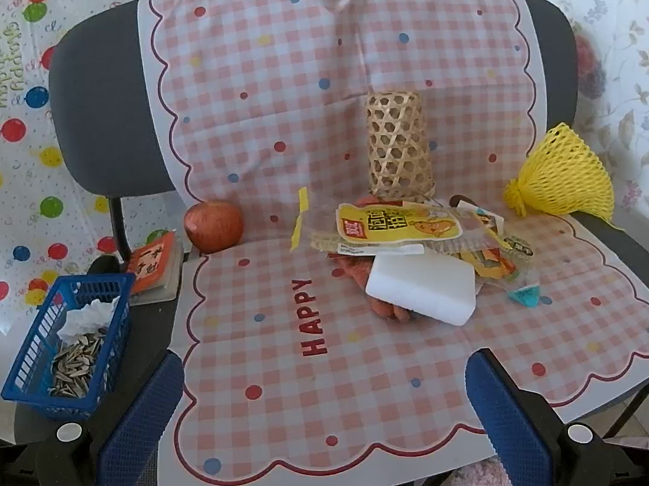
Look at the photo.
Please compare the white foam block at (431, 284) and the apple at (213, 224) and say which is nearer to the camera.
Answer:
white foam block
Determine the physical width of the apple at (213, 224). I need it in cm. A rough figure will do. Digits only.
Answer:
8
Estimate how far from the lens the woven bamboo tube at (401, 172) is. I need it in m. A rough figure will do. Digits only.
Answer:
0.43
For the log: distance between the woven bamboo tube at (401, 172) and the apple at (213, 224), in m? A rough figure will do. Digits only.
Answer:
0.25
